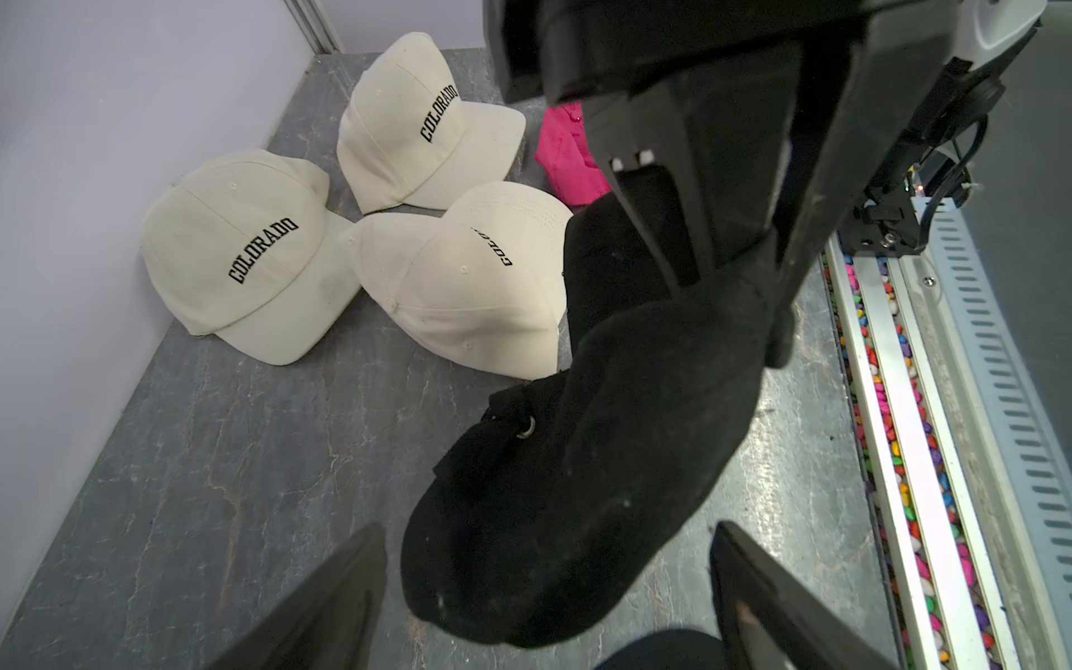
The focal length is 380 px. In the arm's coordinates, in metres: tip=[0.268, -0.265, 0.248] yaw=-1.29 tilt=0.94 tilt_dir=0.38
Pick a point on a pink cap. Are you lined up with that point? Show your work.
Pink cap: pixel (578, 182)
Where the gripper would land if lowered vertically: (579, 536)
Gap right in the picture ≈ 0.016 m
Gap up in the picture ≈ 0.321 m
Picture right, in the arm's axes = (cos(yaw), sin(yaw)) = (cos(-1.29), sin(-1.29)) = (0.277, -0.961)
Picture up, in the arm's axes = (-sin(yaw), cos(yaw)) = (0.961, 0.277)
Move = gap right * picture right + gap up * picture up = 0.016 * (0.277, -0.961) + 0.321 * (0.961, 0.277) = (0.313, 0.074) m
Goal = tip + move = (0.268, -0.265) + (0.313, 0.074) = (0.581, -0.191) m
Distance to move = sqrt(0.313^2 + 0.074^2) = 0.322 m
Lined up (within 0.02 m)? 0.322 >= 0.02, so no
